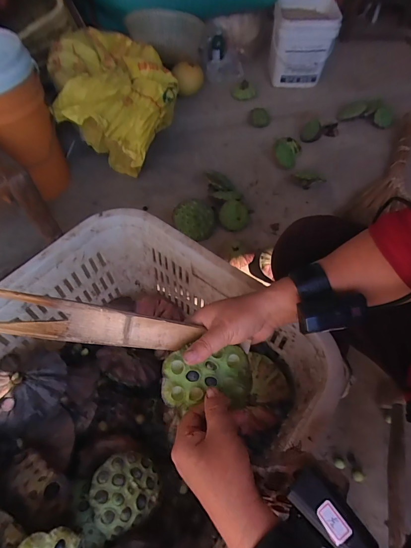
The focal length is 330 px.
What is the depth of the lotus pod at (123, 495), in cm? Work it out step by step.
Opposite edges: (116, 453), (116, 536)
Actual size: about 11.9 cm
Apparent size = 536 - 453 = 83 px
Depth = focal length * actual size / apparent size = 330 * 11.9 / 83 = 47.3 cm
